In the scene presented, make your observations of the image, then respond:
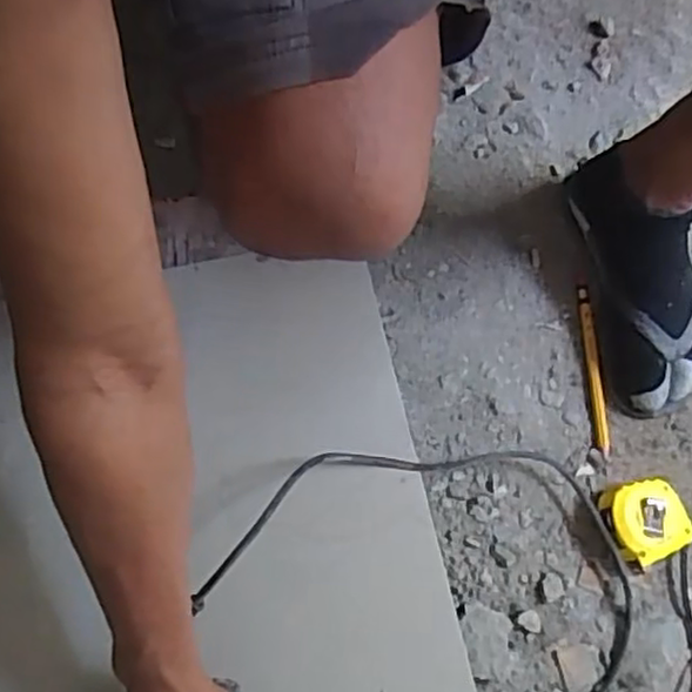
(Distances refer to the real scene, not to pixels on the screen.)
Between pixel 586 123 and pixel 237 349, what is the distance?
44.4 cm

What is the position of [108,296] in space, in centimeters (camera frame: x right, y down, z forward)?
(-11.0, -2.3, 35.6)

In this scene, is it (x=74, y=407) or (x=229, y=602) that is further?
(x=229, y=602)

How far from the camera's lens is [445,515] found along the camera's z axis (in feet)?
2.239

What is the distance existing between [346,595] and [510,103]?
51.3 centimetres

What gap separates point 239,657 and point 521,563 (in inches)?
10.00

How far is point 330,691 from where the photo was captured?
61.6 cm

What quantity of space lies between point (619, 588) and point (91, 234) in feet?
1.819

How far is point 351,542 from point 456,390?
0.172m

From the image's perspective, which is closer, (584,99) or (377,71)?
(377,71)

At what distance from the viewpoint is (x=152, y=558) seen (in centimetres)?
44.4

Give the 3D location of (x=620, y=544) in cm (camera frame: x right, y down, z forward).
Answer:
(23.6, 17.1, 67.1)

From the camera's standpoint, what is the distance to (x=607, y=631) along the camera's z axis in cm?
67.0

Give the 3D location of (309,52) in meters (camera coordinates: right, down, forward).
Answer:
(-0.018, -0.144, 0.380)

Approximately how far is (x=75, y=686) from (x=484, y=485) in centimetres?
37.4

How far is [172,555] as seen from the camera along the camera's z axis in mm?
459

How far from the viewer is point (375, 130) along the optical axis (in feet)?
1.273

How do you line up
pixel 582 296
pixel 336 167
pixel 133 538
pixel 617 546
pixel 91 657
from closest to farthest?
1. pixel 336 167
2. pixel 133 538
3. pixel 91 657
4. pixel 617 546
5. pixel 582 296

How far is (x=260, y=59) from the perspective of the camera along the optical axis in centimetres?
38.6

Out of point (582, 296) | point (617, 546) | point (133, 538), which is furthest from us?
point (582, 296)

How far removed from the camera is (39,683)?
1.927 ft

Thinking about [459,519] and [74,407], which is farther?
[459,519]

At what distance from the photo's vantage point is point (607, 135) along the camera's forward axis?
0.821m
